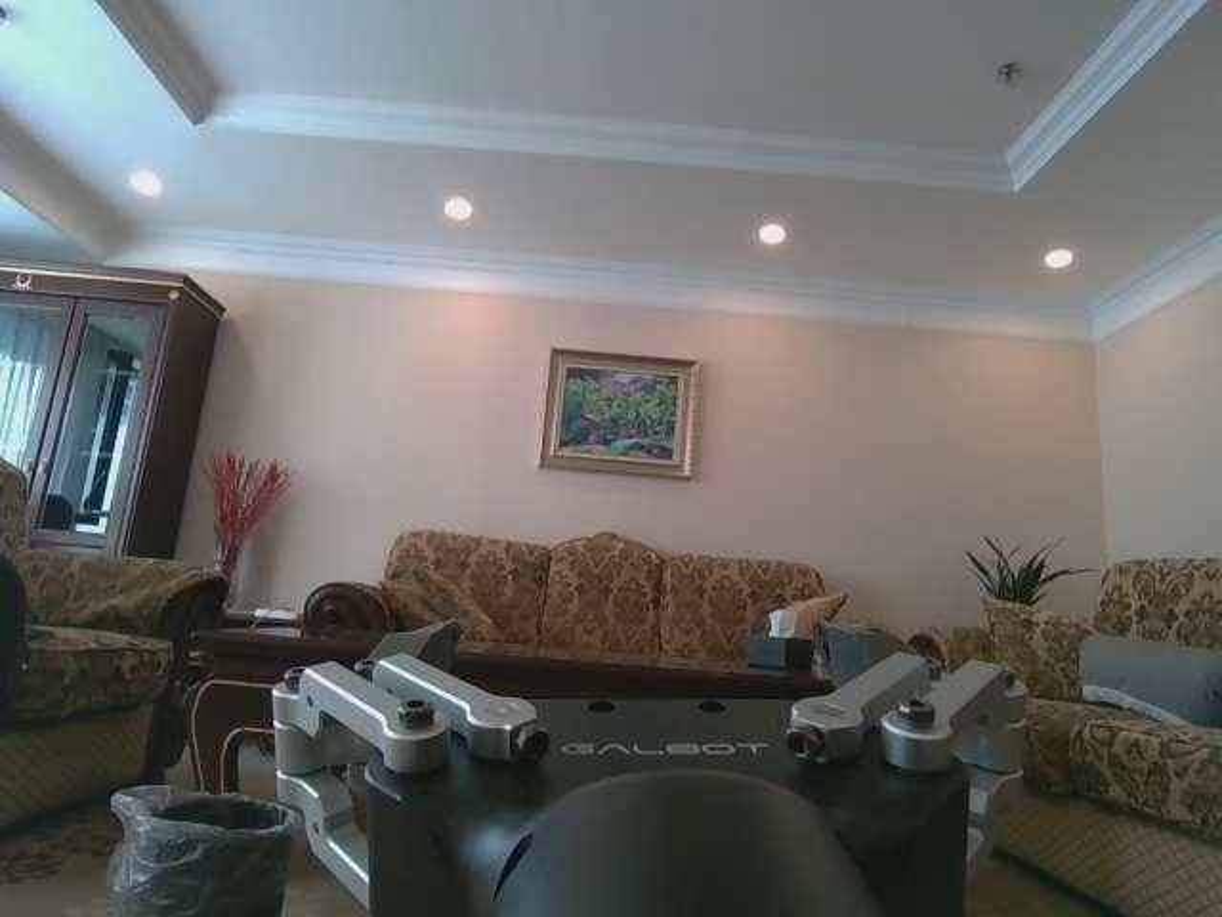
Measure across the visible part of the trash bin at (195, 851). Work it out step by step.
Physical size ≈ 24.0 cm
Edge pixels: (117, 851), (293, 851)
Size in pixels = 293 − 117 = 176 px
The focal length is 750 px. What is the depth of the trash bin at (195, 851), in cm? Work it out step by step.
Distance from the camera = focal length × physical size ÷ size in pixels = 750 × 24.0 ÷ 176 = 102.3 cm
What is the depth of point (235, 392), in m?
3.893
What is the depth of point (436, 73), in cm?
289.4
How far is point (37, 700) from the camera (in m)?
1.630
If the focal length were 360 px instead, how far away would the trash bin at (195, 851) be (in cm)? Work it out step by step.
Distance from the camera = focal length × physical size ÷ size in pixels = 360 × 24.0 ÷ 176 = 49.1 cm
